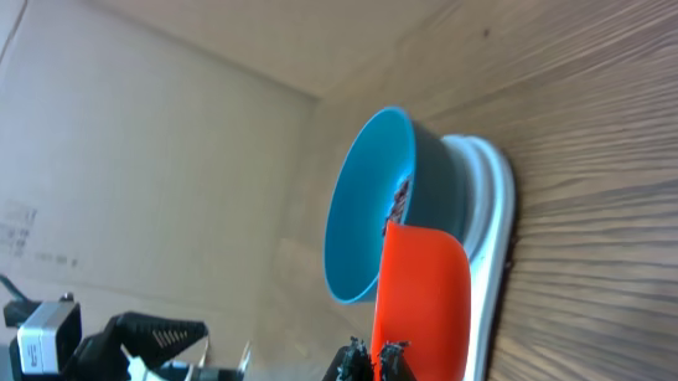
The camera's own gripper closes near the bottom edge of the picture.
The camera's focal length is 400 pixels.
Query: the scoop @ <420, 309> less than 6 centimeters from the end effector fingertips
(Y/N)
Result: Y
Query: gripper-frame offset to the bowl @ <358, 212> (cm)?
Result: left 2.5 centimeters, down 9.5 centimeters, forward 31.3 centimeters
